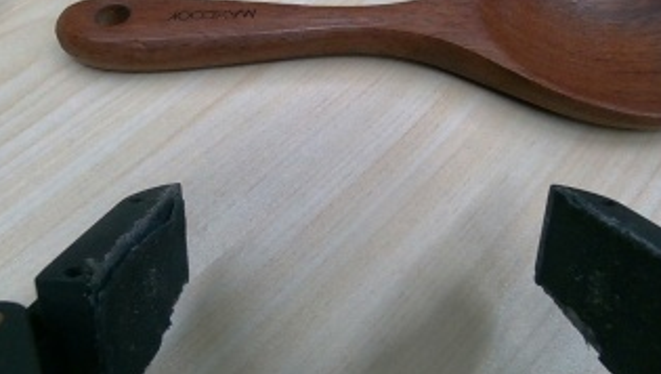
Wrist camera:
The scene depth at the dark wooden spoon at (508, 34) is 141 mm.
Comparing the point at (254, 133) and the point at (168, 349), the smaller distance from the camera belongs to the point at (168, 349).
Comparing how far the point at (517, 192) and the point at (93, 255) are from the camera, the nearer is the point at (93, 255).
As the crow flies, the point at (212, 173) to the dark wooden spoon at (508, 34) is 99 mm.
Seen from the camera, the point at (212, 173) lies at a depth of 128 mm.
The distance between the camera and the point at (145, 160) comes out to 128 mm.
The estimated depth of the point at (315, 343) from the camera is 111 mm.
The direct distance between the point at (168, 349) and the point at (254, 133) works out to 62 mm.
